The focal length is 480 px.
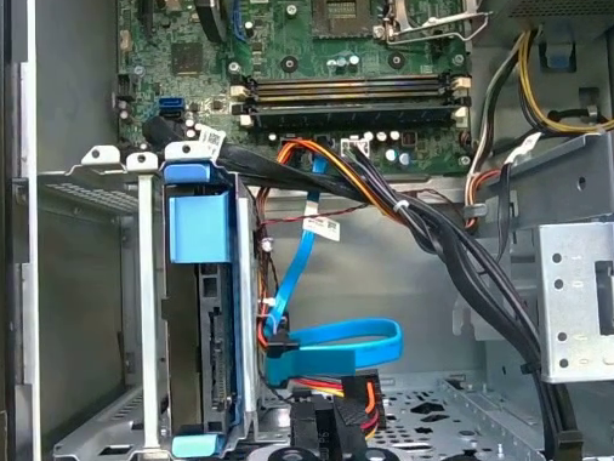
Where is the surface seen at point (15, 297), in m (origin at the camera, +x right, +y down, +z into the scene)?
(-0.106, 0.025, 0.171)

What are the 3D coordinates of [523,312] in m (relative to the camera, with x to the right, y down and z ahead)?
(0.100, 0.038, 0.223)

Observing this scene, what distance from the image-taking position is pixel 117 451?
0.626 ft

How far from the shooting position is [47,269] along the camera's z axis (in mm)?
230

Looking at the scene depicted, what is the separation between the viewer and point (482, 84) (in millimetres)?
348

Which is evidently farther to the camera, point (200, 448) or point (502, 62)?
point (502, 62)

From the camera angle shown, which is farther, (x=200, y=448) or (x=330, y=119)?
(x=330, y=119)

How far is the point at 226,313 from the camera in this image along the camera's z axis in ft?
0.644

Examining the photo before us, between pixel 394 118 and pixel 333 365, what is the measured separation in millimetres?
187

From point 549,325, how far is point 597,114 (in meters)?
0.232

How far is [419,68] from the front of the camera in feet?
1.115

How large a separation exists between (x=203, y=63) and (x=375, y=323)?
0.228 m

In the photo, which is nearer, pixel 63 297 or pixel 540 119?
pixel 63 297

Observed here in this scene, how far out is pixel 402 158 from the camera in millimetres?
328

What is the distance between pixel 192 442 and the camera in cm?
17.7

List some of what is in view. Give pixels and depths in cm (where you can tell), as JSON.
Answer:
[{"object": "black connector", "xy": [358, 396]}, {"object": "disk", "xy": [202, 308], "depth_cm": 19.0}, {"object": "blue ribbon cable", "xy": [334, 345]}]

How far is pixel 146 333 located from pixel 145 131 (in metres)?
0.157

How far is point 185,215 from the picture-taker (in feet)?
0.615
